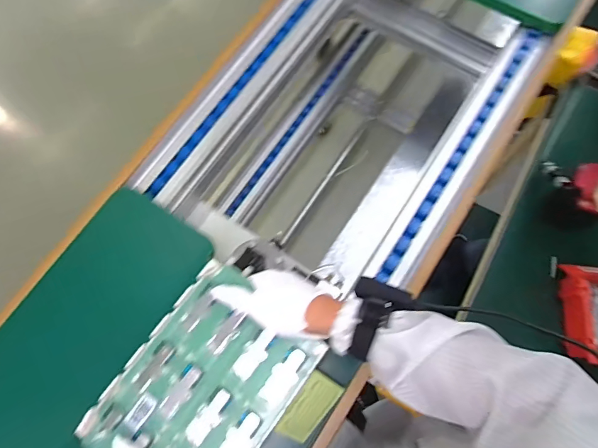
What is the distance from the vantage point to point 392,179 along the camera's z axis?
112.7 cm

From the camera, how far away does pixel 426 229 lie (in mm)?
680

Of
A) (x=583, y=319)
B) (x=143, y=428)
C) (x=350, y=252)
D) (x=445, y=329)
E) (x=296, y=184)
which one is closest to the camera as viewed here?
(x=445, y=329)

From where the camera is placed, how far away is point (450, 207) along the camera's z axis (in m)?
0.690

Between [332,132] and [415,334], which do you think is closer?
[415,334]

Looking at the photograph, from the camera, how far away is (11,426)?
22.86 inches

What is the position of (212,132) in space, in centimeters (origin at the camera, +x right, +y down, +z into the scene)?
(-16.3, -17.2, 76.9)

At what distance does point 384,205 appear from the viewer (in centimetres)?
110.6

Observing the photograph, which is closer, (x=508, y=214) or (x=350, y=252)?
(x=508, y=214)

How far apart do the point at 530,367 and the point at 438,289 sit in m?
0.817

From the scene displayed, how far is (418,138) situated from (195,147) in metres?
0.688

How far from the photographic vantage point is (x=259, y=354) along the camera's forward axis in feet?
1.515

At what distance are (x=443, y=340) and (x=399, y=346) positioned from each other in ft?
0.140

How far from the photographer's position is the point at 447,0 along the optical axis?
1332mm

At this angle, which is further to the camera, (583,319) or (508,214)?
(508,214)

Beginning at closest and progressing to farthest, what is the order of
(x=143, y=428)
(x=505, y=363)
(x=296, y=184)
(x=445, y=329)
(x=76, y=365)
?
1. (x=505, y=363)
2. (x=445, y=329)
3. (x=143, y=428)
4. (x=76, y=365)
5. (x=296, y=184)

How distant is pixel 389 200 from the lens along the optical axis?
1.111 meters

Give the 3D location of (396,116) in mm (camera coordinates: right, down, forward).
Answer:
(304, -334, 1258)

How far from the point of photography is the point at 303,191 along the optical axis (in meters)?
1.406

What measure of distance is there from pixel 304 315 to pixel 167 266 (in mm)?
337

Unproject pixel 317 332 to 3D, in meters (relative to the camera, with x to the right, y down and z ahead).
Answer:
(0.021, 0.118, 0.438)

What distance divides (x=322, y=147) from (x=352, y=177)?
0.221 metres

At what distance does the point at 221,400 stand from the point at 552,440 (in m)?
0.320
